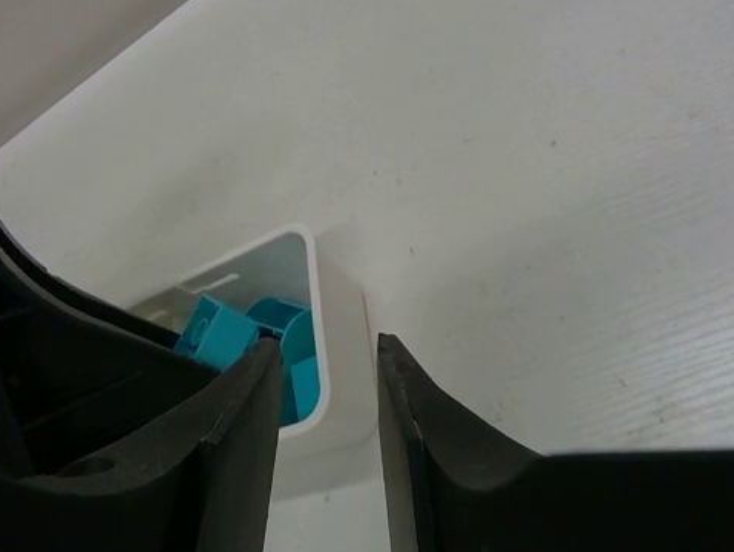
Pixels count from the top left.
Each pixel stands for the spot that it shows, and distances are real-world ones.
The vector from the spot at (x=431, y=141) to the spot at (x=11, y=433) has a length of 245 millimeters.
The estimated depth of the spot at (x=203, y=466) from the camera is 74 millimeters.
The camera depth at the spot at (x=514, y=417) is 261 millimeters.
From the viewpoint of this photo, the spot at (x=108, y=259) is 466 millimeters away.
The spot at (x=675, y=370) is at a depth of 236 millimeters.
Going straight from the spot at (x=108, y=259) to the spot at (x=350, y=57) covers 241 millimeters.
